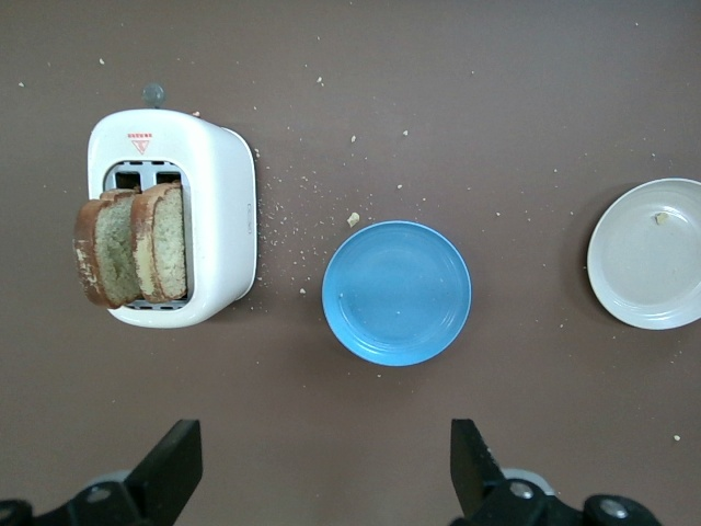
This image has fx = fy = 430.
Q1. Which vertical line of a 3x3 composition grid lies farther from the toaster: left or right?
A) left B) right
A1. B)

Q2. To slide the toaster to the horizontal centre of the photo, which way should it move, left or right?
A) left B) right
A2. B)

